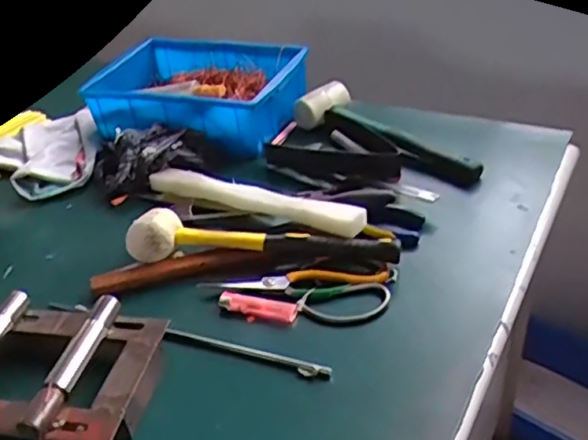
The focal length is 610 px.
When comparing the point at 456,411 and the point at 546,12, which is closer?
the point at 456,411

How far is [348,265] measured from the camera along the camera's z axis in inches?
25.34

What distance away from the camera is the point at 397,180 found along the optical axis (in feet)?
2.483

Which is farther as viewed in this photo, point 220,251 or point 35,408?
point 220,251

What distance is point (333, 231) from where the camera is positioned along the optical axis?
0.646 metres

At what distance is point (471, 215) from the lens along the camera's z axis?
0.694 metres

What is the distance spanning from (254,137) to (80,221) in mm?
251

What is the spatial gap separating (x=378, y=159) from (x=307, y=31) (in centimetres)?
81.4

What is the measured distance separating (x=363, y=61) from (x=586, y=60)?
0.794 meters

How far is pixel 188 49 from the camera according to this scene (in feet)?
3.295

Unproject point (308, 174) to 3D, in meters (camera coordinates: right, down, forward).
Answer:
(0.020, -0.060, 0.811)

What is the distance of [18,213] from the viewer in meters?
0.804

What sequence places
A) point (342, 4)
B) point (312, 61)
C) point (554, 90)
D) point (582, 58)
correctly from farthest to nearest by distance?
1. point (312, 61)
2. point (342, 4)
3. point (554, 90)
4. point (582, 58)

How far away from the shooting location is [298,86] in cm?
92.2

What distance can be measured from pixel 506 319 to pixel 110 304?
14.32 inches

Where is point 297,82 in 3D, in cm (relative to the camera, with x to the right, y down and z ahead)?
(0.6, -20.8, 91.8)

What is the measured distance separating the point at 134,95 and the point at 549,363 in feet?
3.594

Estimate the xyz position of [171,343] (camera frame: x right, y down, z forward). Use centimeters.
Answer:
(-11.3, 11.4, 56.3)

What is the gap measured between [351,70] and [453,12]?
1.544ft

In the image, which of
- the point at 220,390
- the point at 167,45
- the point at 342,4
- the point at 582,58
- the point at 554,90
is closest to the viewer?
the point at 220,390

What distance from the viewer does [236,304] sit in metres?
0.597

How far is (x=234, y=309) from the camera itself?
0.597 meters

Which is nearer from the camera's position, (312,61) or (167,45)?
(167,45)
